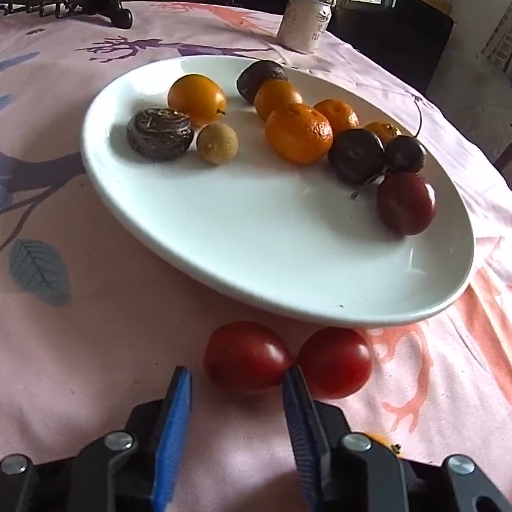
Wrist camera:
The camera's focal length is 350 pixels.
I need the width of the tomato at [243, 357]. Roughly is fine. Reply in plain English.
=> Side to side, the width of the tomato at [243, 357] is about 3 cm.
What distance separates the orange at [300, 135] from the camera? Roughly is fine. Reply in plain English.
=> The range from the camera to the orange at [300, 135] is 20 cm.
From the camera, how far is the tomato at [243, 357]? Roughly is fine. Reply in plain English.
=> The camera is separated from the tomato at [243, 357] by 12 cm.
